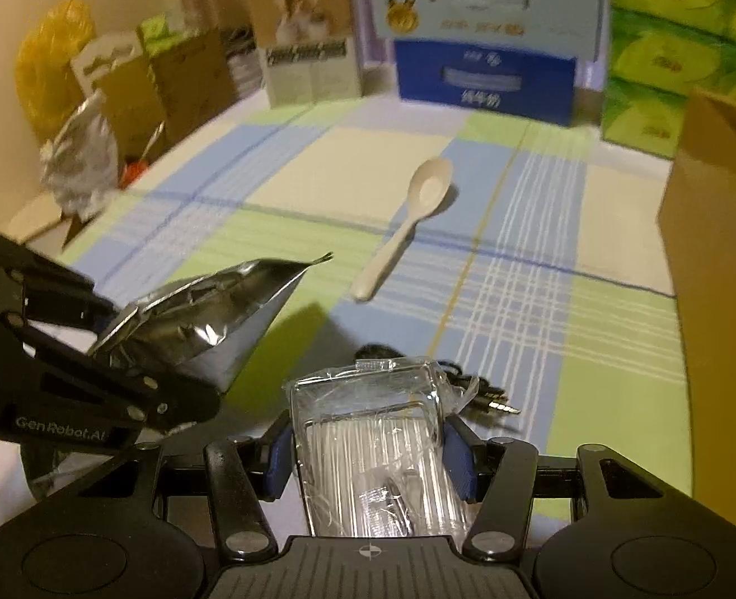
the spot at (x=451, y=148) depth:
406 mm.
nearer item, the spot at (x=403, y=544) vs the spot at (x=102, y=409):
The spot at (x=403, y=544).
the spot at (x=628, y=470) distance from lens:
71 mm.
